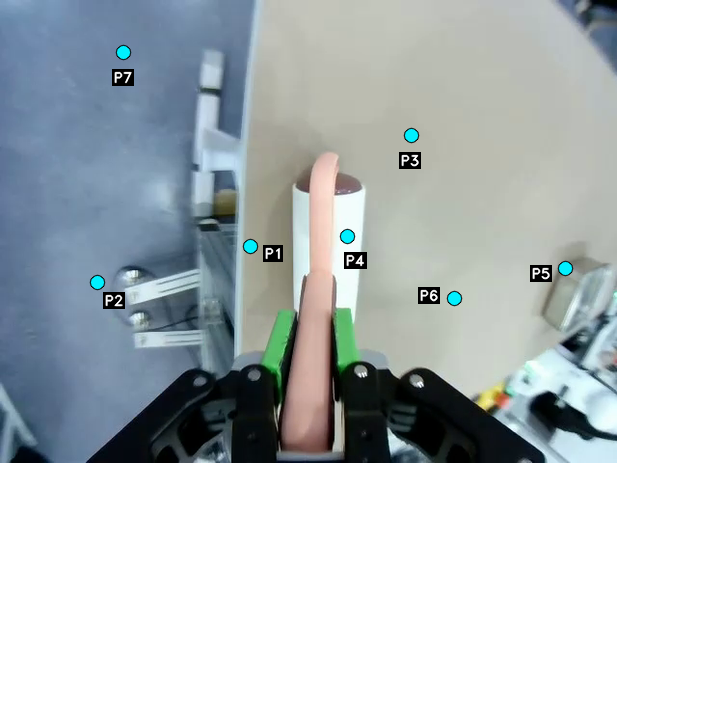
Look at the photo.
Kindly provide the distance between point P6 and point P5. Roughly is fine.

Roughly 29 centimeters.

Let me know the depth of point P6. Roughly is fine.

Roughly 36 centimeters.

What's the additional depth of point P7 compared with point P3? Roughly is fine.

Roughly 56 centimeters.

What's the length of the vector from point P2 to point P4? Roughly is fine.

Roughly 111 centimeters.

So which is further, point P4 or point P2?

Point P2.

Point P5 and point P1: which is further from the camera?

Point P5.

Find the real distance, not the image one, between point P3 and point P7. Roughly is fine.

Roughly 95 centimeters.

